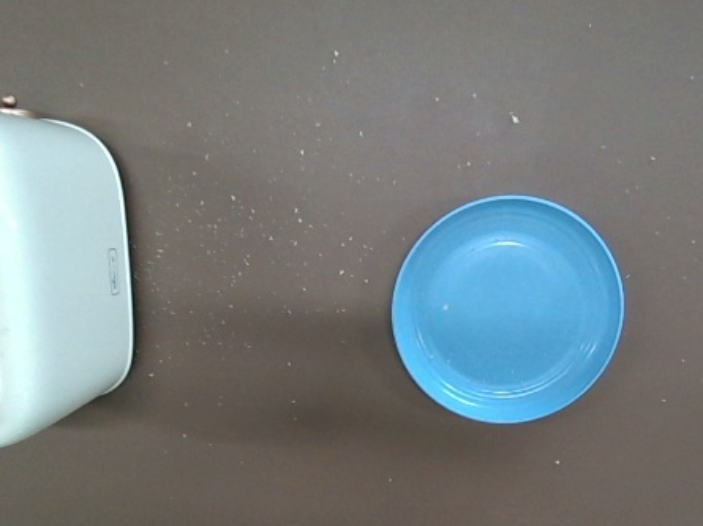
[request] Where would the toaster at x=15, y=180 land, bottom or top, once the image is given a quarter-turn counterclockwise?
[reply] Bottom
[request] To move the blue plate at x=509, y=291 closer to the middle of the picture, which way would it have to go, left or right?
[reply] Left
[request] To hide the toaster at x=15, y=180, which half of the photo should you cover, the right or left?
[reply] Left
